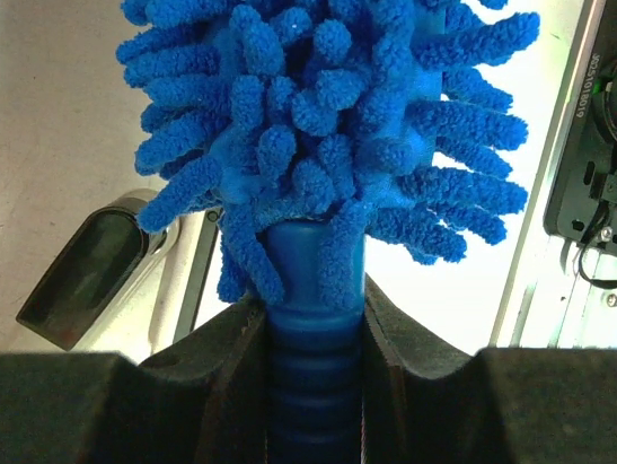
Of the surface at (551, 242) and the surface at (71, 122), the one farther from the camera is the surface at (551, 242).
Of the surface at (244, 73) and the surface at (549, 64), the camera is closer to the surface at (244, 73).
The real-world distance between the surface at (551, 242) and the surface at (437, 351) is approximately 25.5 centimeters.
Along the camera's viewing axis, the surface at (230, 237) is 10.3 centimeters out.
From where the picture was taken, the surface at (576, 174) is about 28.2 centimeters away.
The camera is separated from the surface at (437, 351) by 8.0 centimeters.
